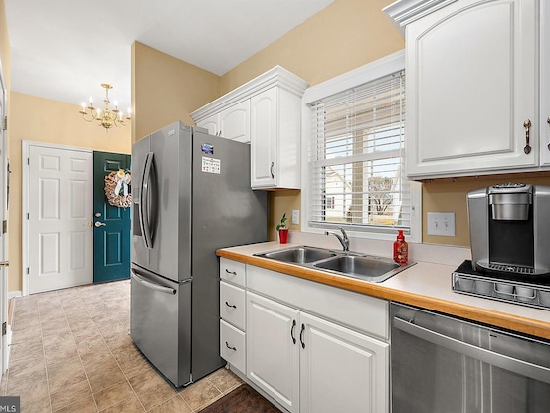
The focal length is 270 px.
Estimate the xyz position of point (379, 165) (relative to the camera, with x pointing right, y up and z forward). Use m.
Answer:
(0.74, 0.29, 1.91)

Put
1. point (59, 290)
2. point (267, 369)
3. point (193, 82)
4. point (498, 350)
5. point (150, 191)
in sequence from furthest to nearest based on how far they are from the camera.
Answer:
1. point (59, 290)
2. point (193, 82)
3. point (150, 191)
4. point (267, 369)
5. point (498, 350)

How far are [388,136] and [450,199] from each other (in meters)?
0.57

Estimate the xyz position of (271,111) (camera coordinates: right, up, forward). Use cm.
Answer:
(-3, 75, 212)

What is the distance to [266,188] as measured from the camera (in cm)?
220

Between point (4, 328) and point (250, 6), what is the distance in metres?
3.16

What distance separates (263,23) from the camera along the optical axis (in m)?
2.39

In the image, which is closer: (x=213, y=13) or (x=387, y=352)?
(x=387, y=352)

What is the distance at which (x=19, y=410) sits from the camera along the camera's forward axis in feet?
5.00

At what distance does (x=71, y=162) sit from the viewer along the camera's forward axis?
4.06 m

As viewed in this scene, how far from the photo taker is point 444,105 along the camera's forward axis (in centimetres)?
127

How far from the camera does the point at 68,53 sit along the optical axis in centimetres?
282

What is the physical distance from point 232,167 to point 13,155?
11.8 feet

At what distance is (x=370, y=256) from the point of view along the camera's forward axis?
176 centimetres

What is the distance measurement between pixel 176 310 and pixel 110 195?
10.9 ft

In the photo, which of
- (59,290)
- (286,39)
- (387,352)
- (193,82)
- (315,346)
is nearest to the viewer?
(387,352)

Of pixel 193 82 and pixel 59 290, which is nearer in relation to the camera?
pixel 193 82

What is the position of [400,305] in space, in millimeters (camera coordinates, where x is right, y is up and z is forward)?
(497, -391, 1076)

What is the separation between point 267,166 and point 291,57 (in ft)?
3.72

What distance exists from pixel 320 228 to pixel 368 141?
76cm

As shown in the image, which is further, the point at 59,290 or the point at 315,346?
the point at 59,290

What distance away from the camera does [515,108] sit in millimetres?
1103

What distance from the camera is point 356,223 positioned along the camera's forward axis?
6.68 feet
